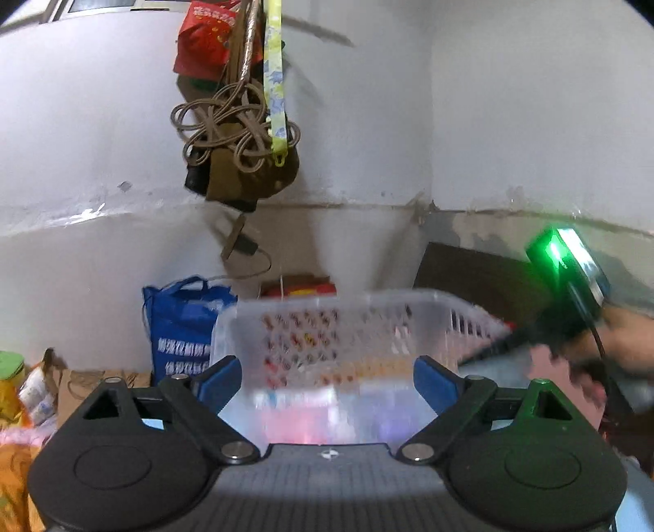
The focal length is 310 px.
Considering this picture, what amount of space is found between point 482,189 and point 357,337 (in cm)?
99.8

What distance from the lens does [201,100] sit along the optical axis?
54.2 centimetres

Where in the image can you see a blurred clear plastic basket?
(348, 327)

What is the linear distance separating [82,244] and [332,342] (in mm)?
735

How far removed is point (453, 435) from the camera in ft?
0.209

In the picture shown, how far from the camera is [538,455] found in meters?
0.049

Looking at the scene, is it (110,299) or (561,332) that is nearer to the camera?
(561,332)

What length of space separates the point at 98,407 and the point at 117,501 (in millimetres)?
46

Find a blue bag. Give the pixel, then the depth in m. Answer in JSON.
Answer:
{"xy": [179, 323], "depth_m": 0.699}

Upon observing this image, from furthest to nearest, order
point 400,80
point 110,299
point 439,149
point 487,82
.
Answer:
point 439,149 → point 400,80 → point 487,82 → point 110,299

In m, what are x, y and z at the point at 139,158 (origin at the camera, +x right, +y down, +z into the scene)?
(-0.510, -0.353, 0.656)

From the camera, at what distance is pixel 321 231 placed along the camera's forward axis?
1021 mm

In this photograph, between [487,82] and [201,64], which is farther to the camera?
[487,82]

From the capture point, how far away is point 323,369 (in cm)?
36.2

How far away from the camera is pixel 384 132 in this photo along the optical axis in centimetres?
106.4

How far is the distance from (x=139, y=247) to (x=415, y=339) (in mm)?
730

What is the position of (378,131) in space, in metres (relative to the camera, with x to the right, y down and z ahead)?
(0.196, -0.603, 1.047)

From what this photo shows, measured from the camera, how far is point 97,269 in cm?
65.6

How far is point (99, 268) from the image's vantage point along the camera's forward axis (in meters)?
0.659
